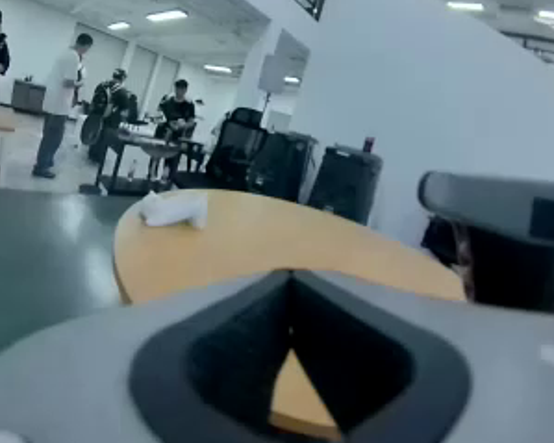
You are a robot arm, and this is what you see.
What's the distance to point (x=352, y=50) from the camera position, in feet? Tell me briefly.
Point (x=352, y=50) sits about 9.7ft away.
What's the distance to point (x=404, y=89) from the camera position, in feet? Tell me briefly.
Point (x=404, y=89) sits about 8.9ft away.
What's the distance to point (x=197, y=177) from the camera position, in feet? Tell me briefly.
Point (x=197, y=177) sits about 7.7ft away.
